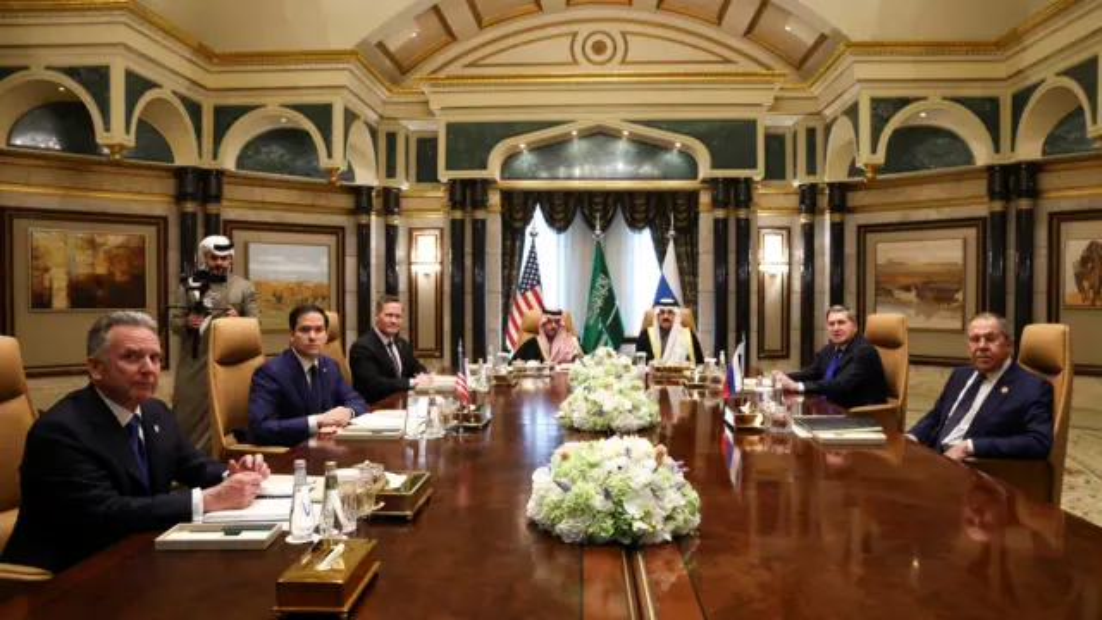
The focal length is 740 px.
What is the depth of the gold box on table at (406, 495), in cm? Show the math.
Endpoints: (377, 495), (432, 495)
Actual span ≈ 13.3 cm
Span in the image = 432 - 377 = 55 px
Distance = focal length * actual span / span in the image = 740 * 13.3 / 55 = 178.9 cm
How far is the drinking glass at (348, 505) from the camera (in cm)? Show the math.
Endpoints: (347, 468), (347, 534)
Actual span ≈ 15.1 cm
Span in the image = 534 - 468 = 66 px
Distance = focal length * actual span / span in the image = 740 * 15.1 / 66 = 169.3 cm
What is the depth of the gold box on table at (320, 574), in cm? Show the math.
Endpoints: (277, 578), (373, 578)
Actual span ≈ 16.6 cm
Span in the image = 373 - 277 = 96 px
Distance = focal length * actual span / span in the image = 740 * 16.6 / 96 = 128.0 cm
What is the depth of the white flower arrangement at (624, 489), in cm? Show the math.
Endpoints: (526, 504), (700, 503)
Actual span ≈ 38.6 cm
Span in the image = sqrt((700 - 526)^2 + (504 - 503)^2) = 174 px
Distance = focal length * actual span / span in the image = 740 * 38.6 / 174 = 164.2 cm
